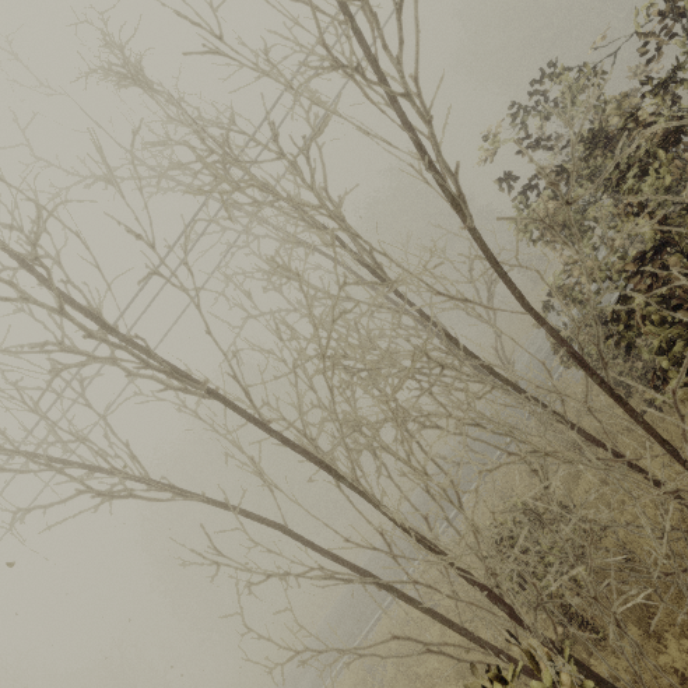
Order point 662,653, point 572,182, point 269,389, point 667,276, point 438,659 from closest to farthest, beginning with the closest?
point 572,182
point 667,276
point 662,653
point 438,659
point 269,389

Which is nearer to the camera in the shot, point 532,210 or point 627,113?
point 532,210

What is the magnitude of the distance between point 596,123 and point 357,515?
108 feet

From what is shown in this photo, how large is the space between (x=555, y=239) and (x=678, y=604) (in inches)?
217

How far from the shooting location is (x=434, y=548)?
188 inches

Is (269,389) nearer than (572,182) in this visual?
No

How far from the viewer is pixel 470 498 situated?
15.8m

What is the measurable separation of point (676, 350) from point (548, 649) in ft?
11.5

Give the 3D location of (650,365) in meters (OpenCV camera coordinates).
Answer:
(5.82, 0.40, 8.65)

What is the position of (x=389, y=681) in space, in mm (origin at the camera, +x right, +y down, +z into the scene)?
(1214, 9170, 12417)

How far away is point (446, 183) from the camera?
3985mm

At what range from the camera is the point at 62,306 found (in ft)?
13.3

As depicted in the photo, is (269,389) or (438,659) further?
(269,389)

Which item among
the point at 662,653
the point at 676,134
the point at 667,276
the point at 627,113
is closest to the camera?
the point at 627,113

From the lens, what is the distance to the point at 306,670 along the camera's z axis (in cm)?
1959

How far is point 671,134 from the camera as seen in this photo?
4.89m

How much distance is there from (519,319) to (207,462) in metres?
29.1

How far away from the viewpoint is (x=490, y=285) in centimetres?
1011

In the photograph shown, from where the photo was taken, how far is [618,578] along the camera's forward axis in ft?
23.4

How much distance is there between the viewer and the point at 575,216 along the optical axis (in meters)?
6.68
